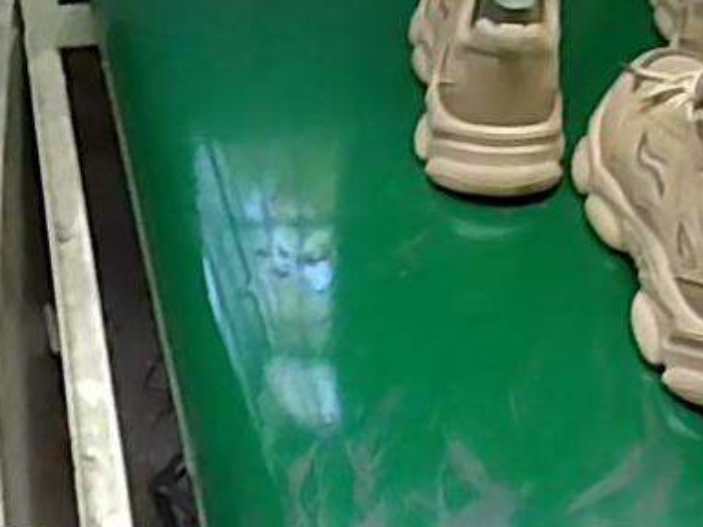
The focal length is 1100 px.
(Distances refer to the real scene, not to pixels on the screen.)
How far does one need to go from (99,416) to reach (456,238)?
274 millimetres

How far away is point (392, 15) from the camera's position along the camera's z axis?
96.5cm

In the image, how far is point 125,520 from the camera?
69.7 centimetres

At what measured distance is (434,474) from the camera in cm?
57.0

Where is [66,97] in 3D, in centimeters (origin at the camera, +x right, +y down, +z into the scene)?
(-27.2, -15.8, 106.0)

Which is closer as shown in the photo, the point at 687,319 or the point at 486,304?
the point at 687,319

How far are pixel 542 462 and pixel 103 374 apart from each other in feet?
1.153

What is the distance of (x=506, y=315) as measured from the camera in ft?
2.201

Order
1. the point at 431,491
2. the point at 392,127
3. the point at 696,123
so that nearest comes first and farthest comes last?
the point at 431,491 → the point at 696,123 → the point at 392,127

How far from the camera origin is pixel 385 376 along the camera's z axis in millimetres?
634

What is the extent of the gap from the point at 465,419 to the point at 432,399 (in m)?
0.024

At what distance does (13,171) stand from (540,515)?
52.7cm

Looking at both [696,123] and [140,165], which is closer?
[696,123]

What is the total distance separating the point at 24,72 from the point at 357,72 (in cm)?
34.8

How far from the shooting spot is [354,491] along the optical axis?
0.567 meters

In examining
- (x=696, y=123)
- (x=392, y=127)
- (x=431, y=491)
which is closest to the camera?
(x=431, y=491)

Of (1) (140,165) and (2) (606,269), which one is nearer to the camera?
(2) (606,269)

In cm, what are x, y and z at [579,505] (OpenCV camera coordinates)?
(11.8, 12.5, 56.0)

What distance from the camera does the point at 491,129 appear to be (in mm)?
726

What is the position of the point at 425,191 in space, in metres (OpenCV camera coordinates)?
(0.053, -0.051, 0.777)

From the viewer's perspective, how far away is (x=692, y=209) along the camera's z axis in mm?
617

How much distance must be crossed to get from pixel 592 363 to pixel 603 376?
0.011m

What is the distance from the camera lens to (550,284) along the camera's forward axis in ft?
2.280
